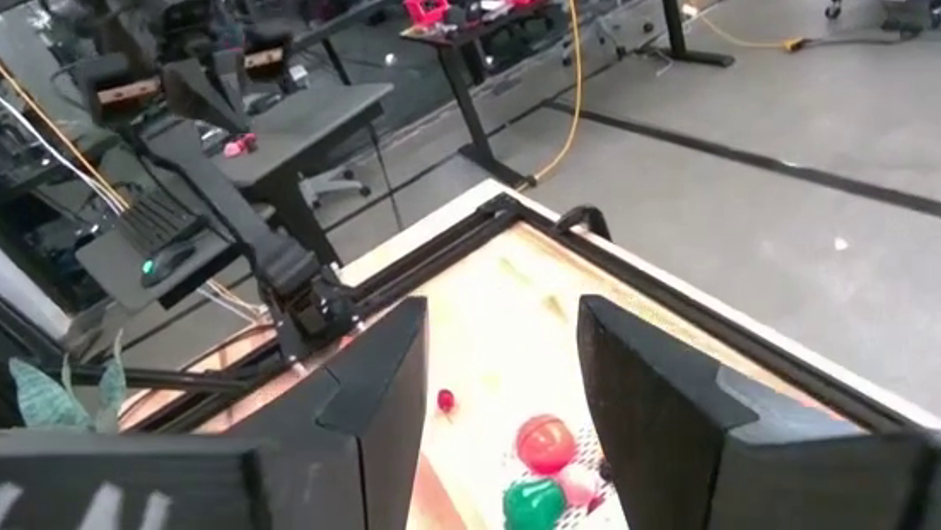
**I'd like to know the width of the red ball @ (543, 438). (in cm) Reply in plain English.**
From the image, the width of the red ball @ (543, 438) is estimated at 5.2 centimeters.

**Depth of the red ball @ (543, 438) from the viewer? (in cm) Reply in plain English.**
The red ball @ (543, 438) sits 51.2 centimeters from the camera.

